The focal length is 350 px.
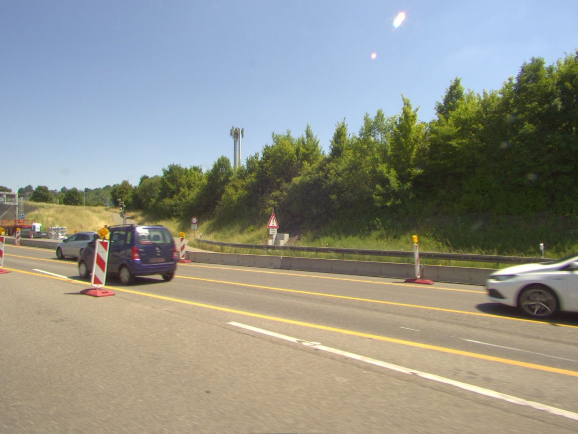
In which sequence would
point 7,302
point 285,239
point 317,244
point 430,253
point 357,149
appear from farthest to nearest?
point 285,239, point 357,149, point 317,244, point 430,253, point 7,302

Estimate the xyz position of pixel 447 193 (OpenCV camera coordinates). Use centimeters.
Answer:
(1102, -156, 2482)

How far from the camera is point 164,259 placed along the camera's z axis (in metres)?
9.66

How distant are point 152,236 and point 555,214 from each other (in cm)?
2091

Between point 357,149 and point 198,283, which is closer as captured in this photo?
point 198,283

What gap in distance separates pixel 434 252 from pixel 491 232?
333cm

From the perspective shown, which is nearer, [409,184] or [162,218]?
[409,184]

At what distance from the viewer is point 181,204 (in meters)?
68.3

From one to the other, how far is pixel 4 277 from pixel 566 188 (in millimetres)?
26010

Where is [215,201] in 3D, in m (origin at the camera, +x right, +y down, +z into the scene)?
(-12.30, -2.56, 59.49)

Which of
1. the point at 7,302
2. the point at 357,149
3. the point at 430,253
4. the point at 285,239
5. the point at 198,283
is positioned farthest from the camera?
the point at 285,239

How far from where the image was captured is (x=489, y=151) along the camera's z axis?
22849 mm

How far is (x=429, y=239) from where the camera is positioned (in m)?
21.6

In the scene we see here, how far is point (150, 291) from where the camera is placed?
29.0 feet

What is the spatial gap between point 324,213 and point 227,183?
30970mm

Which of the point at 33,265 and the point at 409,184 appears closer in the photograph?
the point at 33,265

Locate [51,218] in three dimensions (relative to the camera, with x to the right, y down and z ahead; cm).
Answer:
(-5159, 24, 7623)

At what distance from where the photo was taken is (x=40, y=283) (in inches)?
383

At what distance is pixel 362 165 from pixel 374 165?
15.5ft

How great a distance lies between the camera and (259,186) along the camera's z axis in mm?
42760

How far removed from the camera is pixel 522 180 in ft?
67.4

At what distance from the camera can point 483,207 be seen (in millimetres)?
22406

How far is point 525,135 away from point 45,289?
23.3m
